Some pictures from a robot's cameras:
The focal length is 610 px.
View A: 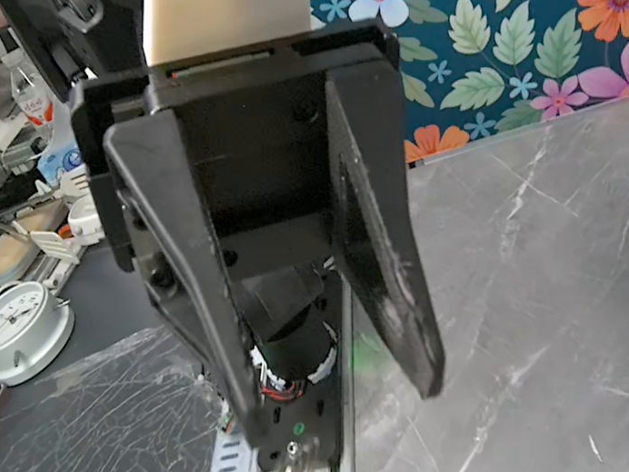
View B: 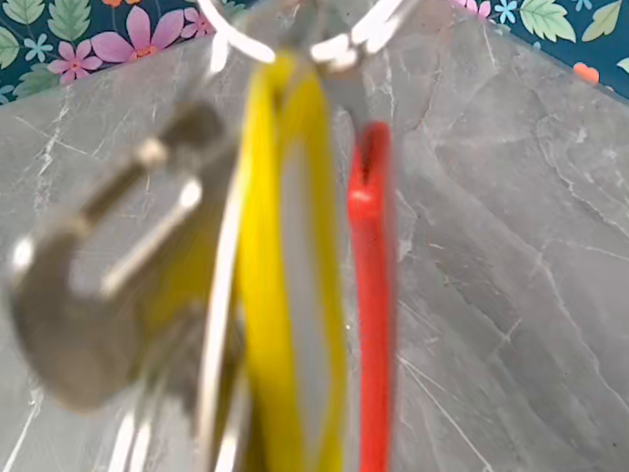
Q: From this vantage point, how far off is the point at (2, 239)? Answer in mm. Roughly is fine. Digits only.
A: 502
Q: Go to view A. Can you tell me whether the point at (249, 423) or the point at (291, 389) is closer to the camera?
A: point at (249, 423)
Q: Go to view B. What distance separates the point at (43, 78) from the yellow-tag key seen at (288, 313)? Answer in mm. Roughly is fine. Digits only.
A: 753
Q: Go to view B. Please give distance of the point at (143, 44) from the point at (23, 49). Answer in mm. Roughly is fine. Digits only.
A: 151
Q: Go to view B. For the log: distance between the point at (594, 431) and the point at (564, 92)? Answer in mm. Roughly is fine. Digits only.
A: 368
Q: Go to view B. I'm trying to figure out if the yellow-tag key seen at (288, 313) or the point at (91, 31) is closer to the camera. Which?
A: yellow-tag key seen at (288, 313)
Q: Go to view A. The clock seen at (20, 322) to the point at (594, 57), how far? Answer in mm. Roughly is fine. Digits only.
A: 739
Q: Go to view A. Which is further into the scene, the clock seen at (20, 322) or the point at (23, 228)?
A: point at (23, 228)
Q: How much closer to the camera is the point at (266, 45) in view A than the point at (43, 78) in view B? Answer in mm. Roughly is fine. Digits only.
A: 530
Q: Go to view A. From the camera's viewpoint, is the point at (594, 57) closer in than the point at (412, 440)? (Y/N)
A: N
